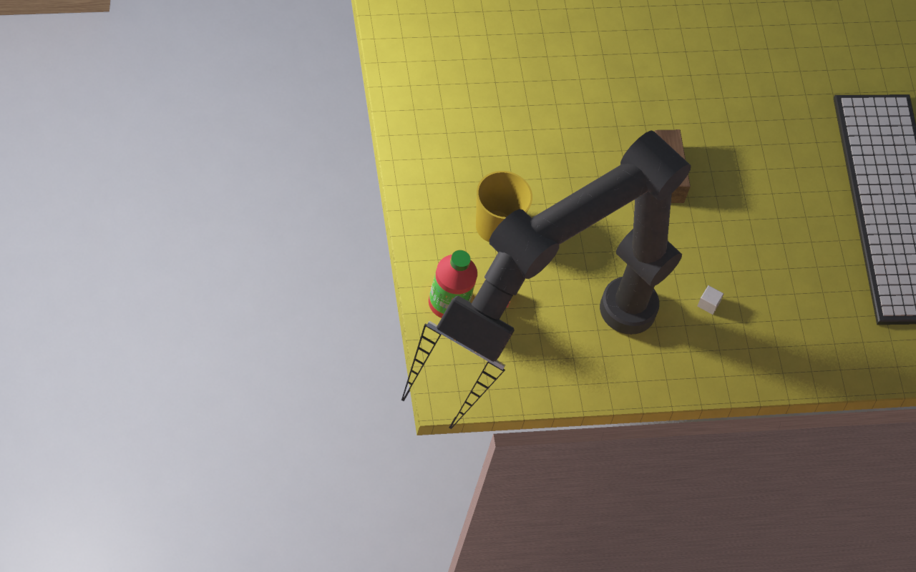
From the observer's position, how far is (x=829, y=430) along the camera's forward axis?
4369 mm

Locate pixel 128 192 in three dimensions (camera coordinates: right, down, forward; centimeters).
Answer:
(-59.9, -17.0, 580.0)

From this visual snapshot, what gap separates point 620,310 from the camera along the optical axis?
4989 millimetres

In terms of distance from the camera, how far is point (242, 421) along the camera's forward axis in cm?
559.6

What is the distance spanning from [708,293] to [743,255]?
119 millimetres

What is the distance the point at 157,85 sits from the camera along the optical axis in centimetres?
592.8

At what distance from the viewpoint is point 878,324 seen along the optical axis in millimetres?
5084

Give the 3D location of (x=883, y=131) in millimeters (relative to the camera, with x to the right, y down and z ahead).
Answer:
(702, -255, 5260)

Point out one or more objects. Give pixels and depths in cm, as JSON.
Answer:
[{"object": "block", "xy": [710, 299], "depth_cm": 503.1}, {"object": "bottle", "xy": [452, 281], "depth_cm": 489.2}]

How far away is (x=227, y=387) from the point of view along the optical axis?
562.6cm

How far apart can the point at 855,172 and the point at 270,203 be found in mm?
1171

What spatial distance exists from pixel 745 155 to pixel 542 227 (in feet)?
2.521

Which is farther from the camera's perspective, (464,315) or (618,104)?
(618,104)

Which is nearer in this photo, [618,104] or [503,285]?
[503,285]

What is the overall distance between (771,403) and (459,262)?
546 mm

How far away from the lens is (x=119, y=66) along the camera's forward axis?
593.7 centimetres

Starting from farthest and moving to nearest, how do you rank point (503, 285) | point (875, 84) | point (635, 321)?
point (875, 84)
point (635, 321)
point (503, 285)

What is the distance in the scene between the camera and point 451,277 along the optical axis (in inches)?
192.51
